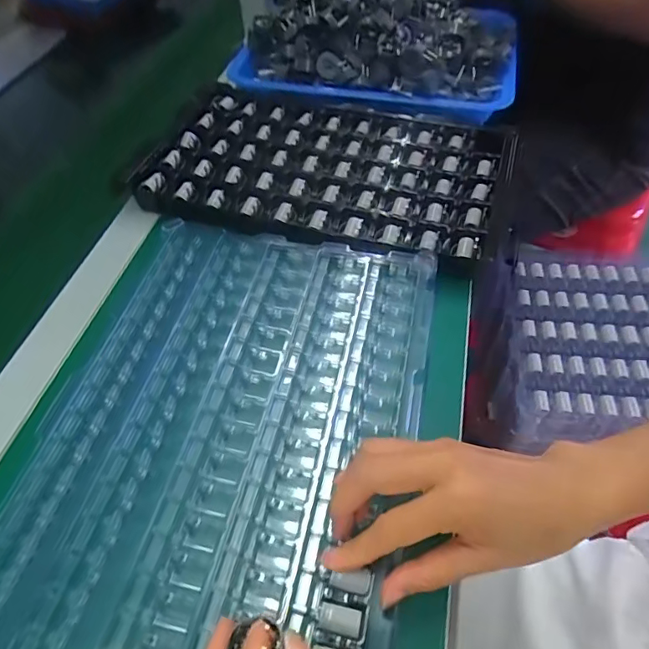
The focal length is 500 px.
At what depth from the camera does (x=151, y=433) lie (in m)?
0.327

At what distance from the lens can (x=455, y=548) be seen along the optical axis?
0.833 feet

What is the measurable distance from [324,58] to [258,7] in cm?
21.5

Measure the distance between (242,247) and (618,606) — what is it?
0.383m

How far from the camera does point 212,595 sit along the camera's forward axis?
0.265 m

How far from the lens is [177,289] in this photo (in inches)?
15.79

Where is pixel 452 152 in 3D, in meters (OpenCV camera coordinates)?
(0.127, -0.170, 0.498)

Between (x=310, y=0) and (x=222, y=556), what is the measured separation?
1.911ft

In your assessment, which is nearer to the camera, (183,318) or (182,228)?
(183,318)

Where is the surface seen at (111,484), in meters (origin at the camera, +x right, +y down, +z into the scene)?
(-0.129, 0.097, 0.305)

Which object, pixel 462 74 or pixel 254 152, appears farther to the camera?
pixel 462 74

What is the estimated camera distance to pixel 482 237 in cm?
42.3

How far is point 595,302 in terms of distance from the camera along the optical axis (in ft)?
1.787

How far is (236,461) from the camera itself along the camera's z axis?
0.313m

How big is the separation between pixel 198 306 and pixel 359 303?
0.124 metres

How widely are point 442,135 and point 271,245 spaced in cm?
22.8

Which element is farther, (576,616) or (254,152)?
(254,152)

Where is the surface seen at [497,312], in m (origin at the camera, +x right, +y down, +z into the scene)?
(0.199, -0.014, 0.581)

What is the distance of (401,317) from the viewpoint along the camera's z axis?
0.382 metres

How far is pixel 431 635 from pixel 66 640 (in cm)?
19.3

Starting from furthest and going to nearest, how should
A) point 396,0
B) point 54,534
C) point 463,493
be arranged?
1. point 396,0
2. point 54,534
3. point 463,493

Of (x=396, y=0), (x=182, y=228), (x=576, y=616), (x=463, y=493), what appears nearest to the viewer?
(x=463, y=493)

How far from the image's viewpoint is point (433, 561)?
253mm
